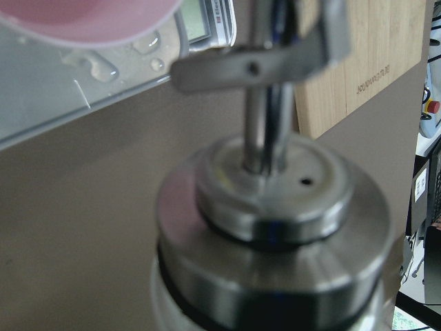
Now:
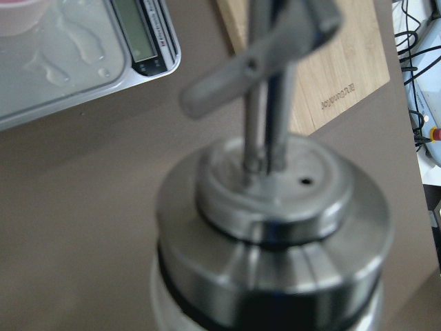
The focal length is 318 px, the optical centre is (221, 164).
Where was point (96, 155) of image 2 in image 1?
[129, 149]
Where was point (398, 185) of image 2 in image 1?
[397, 163]
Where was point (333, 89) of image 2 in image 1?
[371, 72]
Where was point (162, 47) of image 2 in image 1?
[218, 24]
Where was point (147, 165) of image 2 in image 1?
[181, 157]
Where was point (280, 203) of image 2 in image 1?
moved
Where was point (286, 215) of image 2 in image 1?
moved
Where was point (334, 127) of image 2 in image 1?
[359, 109]
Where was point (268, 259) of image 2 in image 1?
moved
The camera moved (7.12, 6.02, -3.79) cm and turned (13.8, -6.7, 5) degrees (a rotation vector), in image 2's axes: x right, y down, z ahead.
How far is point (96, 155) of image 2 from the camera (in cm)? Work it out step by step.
In image 1: (129, 149)
Lens distortion: small
With the camera's turn undone = (129, 149) rotated by (-13.8, 6.7, -5) degrees = (169, 232)
Disparity in y = 232 − 155 = 77 px
Pixels from centre = 232 − 164 = 68 px
Depth = (focal length × move down − pixels from centre × move ahead) / disparity = (318 × 6.02 − 68 × (-3.79)) / 77 = (1914.36 − (-257.72)) / 77 = 2172.08 / 77 = 28.2 cm
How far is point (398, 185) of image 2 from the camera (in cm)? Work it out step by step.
In image 1: (397, 163)
Lens distortion: small
With the camera's turn undone = (397, 163) rotated by (-13.8, 6.7, -5) degrees = (457, 225)
Disparity in x = 457 − 398 = 59 px
Pixels from centre = 457 − 221 = 236 px
Depth = (focal length × move right − pixels from centre × move ahead) / disparity = (318 × 7.12 − 236 × (-3.79)) / 59 = (2264.16 − (-894.44)) / 59 = 3158.6 / 59 = 53.5 cm
